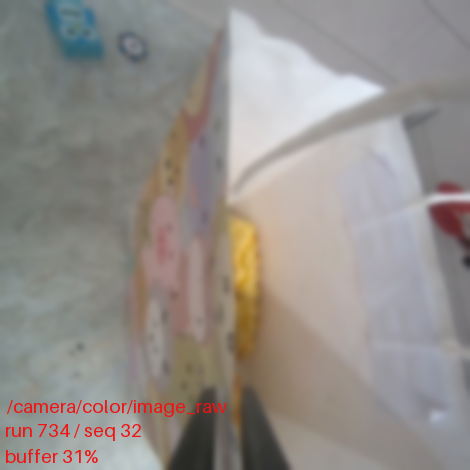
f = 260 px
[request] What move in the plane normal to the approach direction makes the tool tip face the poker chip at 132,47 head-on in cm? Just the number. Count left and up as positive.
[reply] [13.7, 15.3]
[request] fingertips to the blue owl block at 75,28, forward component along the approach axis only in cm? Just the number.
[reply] 34.6
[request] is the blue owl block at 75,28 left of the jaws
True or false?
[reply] True
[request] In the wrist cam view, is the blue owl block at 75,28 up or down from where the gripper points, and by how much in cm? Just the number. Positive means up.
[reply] 16.5
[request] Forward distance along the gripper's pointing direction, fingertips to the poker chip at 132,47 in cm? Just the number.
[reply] 38.8
